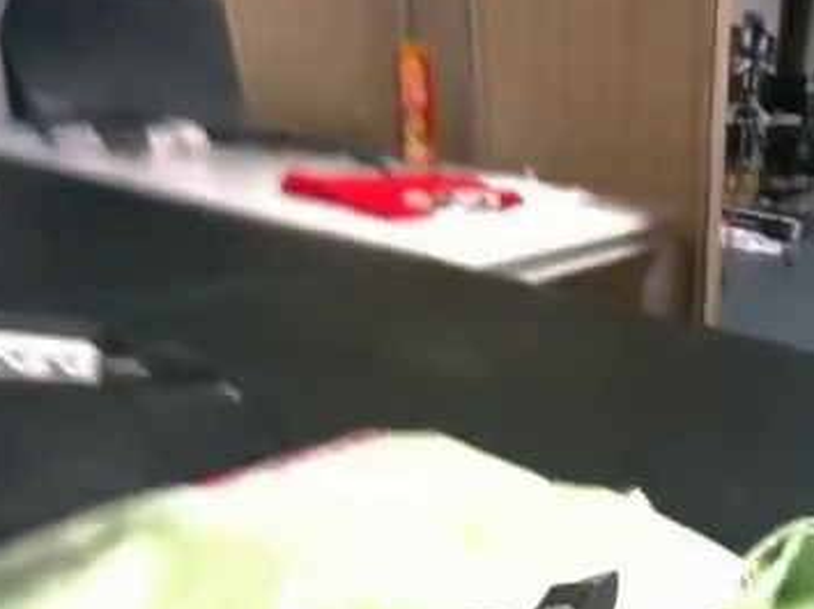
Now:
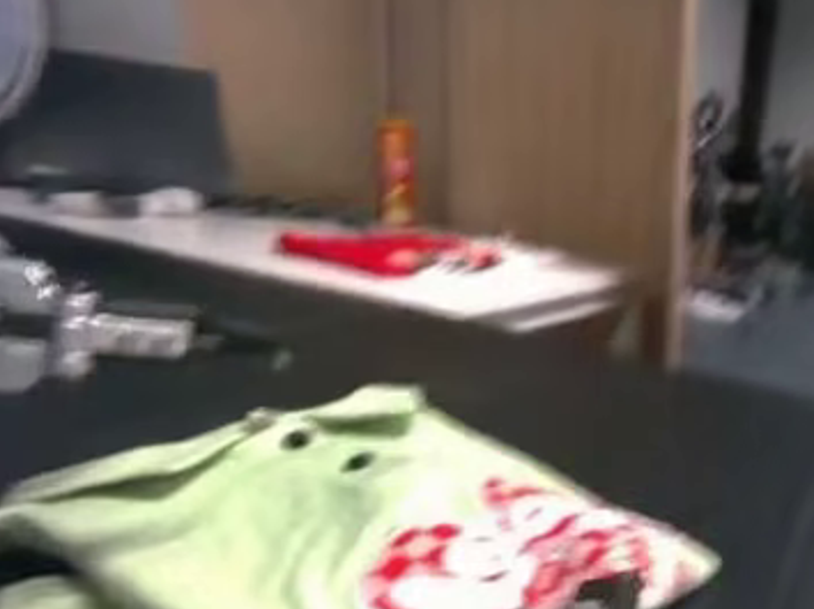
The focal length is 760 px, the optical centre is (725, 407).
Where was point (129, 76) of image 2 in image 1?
[133, 1]
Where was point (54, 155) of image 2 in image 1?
[50, 86]
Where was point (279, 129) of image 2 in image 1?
[293, 57]
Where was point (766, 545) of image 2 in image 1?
hidden
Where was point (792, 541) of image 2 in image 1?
hidden
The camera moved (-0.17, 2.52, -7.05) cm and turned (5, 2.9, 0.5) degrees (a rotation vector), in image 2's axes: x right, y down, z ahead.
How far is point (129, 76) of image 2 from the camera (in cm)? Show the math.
Match in image 1: (133, 1)
Lens distortion: too large to triangulate
Estimated depth ≈ 131.1 cm
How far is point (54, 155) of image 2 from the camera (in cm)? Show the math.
Match in image 1: (50, 86)
Lens distortion: too large to triangulate
Estimated depth ≈ 125.6 cm
